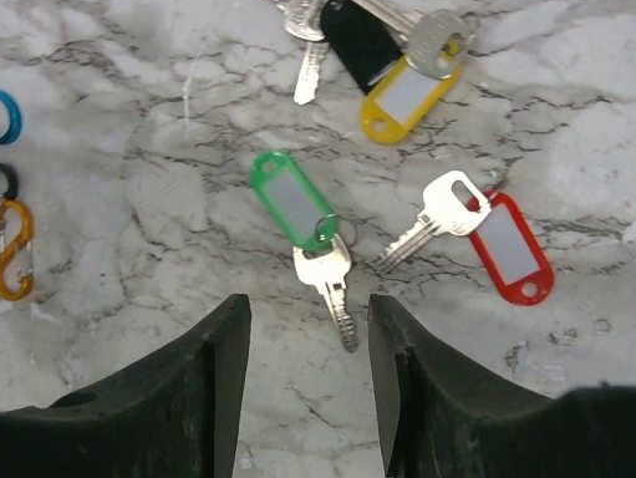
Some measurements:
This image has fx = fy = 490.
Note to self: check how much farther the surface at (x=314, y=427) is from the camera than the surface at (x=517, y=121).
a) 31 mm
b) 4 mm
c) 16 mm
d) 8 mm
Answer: a
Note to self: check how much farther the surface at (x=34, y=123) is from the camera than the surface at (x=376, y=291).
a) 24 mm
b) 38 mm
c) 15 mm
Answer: b
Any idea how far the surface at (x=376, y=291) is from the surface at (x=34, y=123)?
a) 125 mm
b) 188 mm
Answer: b
